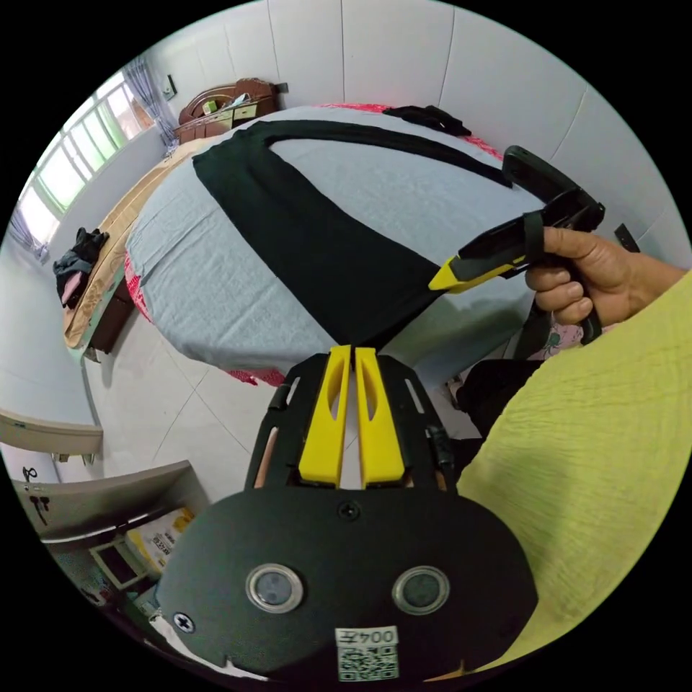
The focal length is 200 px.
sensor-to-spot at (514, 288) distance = 29 cm
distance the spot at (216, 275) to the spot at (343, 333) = 26 cm
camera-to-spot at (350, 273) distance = 29 cm
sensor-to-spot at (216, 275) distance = 30 cm
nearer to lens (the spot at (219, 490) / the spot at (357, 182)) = The spot at (357, 182)
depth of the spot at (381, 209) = 34 cm
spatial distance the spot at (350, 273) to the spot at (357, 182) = 27 cm
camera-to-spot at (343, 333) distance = 27 cm
